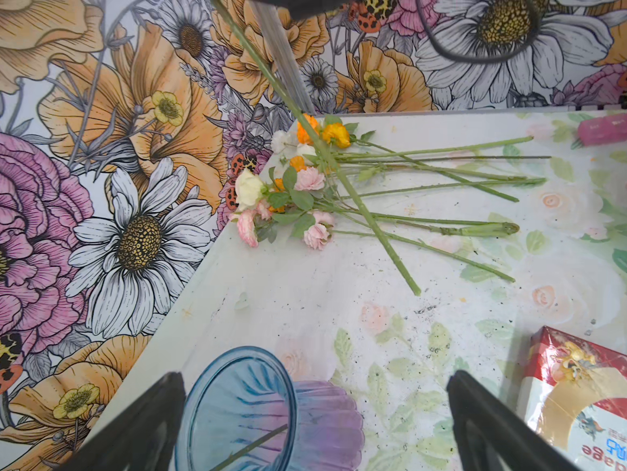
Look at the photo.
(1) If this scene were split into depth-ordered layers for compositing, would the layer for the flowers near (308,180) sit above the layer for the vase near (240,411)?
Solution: no
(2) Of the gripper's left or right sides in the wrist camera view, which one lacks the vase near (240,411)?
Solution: right
